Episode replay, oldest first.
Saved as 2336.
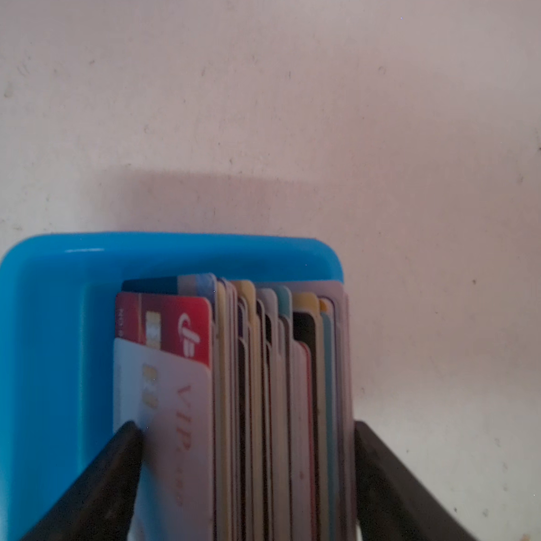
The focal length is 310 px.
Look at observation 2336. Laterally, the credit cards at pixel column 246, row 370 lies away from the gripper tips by 0.3 cm right.
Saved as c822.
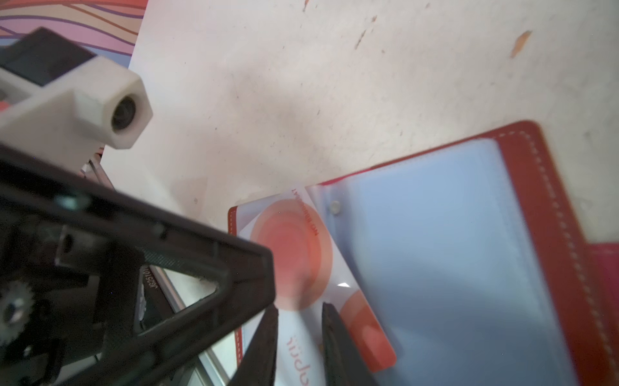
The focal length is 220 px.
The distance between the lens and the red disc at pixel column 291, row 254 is 11.3 cm.
